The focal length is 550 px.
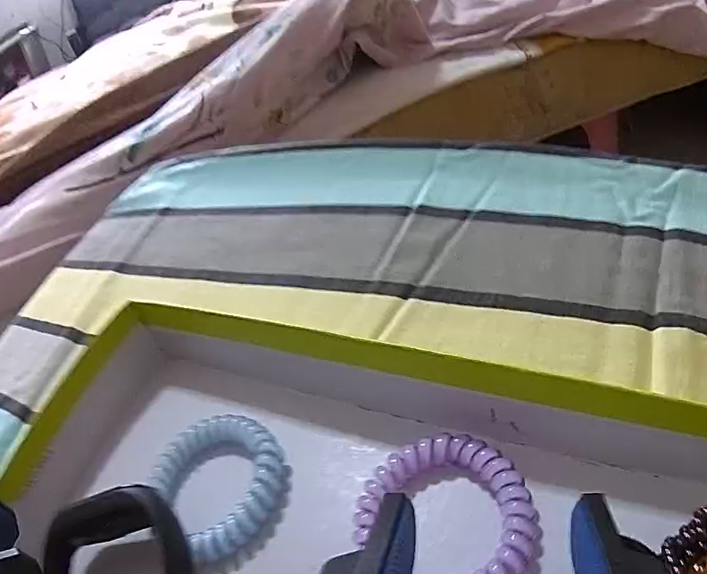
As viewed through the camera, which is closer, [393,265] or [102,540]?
[102,540]

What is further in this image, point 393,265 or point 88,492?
point 393,265

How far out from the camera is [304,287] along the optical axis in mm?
244

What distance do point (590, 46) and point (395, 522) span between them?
2.907ft

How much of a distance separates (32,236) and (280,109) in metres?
0.336

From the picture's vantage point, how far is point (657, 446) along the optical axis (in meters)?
0.126

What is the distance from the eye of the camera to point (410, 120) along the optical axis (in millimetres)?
741

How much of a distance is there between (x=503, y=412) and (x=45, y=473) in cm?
17.8

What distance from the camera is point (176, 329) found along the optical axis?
215mm

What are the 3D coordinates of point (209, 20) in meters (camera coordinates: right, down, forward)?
(-0.384, -0.654, 1.212)

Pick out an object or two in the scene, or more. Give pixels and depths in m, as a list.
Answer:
- unmade bed (332, 68): 0.696 m
- striped cloth (583, 274): 0.203 m

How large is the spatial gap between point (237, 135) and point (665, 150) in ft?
3.236

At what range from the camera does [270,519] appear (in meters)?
0.162

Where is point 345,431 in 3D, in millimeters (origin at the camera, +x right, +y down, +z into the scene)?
(-4, 47, 177)

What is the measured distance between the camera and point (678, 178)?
226mm

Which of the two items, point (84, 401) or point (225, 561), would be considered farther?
point (84, 401)

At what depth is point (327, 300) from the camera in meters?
0.234

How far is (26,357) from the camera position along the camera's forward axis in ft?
0.912
